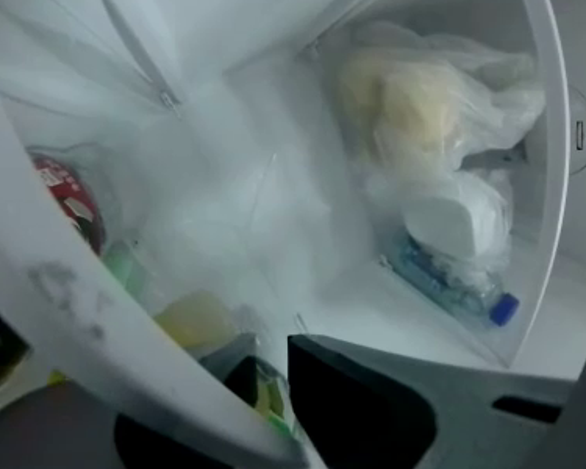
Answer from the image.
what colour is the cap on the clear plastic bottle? blue
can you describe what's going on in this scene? the camera is looking down at a mostly white area with curved white rims on the left and right. there are crumpled see-through plastic bags and drink packaging behind the rims. dark gripper parts poke in along the bottom.
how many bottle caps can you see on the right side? just one
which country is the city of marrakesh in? marrakesh is in morocco.
Which is nearer to the camera, would you say: the spot at pixel (294,297) or the bag at (430,110)? Answer in a sentence. The closer one is the bag at (430,110).
What is the distance between the spot at pixel (178,89) and the bag at (430,110), measured point to point? No need to be exact. Answer in a sentence. That's roughly 26 cm.
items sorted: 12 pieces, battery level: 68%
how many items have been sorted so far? 12 pieces
